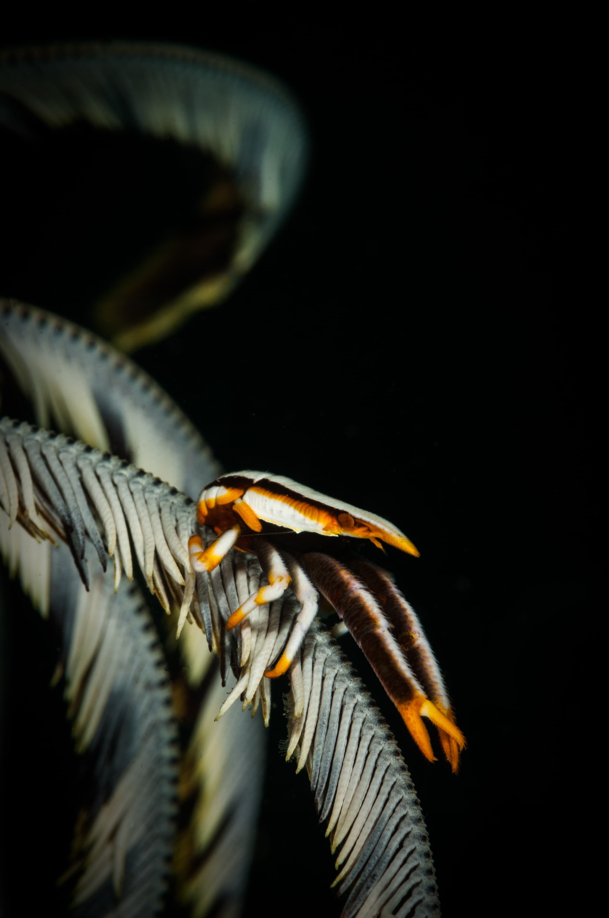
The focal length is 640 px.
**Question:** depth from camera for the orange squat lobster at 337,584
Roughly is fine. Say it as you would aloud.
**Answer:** Four centimetres

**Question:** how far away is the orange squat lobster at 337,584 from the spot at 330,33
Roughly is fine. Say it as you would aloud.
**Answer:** Five centimetres

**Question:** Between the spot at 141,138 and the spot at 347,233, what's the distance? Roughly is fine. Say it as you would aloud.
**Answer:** Two centimetres

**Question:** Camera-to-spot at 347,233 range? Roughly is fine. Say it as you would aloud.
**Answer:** Five centimetres

